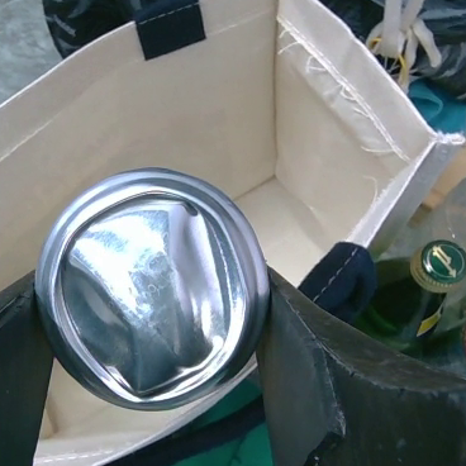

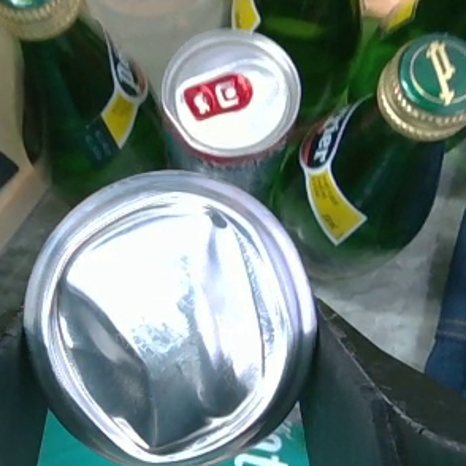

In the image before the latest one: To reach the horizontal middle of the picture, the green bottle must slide left.
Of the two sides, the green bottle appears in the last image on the right.
